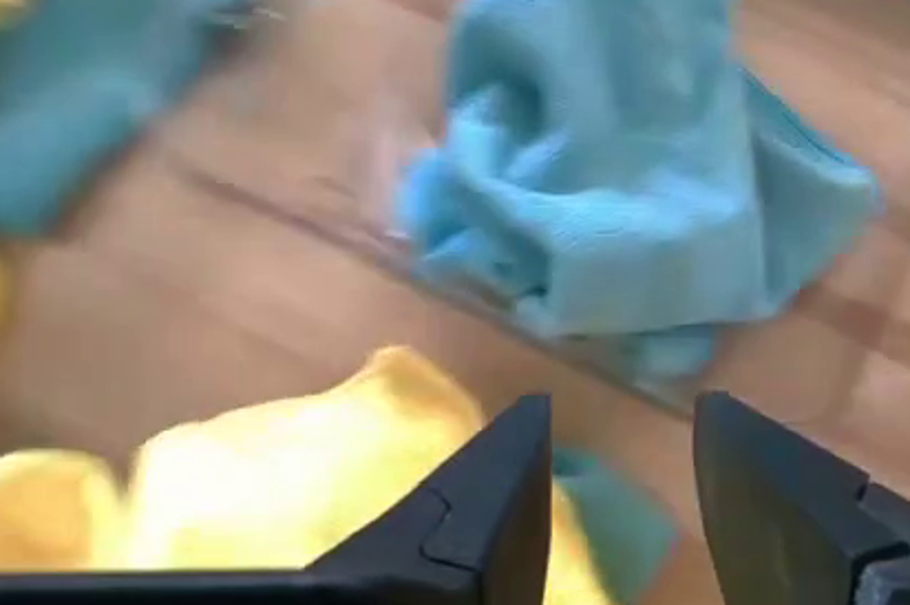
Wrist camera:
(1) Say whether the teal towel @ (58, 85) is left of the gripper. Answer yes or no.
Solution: Yes
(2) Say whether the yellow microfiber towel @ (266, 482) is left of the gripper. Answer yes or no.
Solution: Yes
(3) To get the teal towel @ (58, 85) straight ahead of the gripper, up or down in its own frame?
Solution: Up
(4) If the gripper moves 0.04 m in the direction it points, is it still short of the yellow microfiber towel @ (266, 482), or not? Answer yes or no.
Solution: Yes
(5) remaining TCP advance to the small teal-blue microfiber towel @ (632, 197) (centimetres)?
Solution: About 13.1 cm
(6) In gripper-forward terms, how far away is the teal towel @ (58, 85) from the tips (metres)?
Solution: About 0.221 m
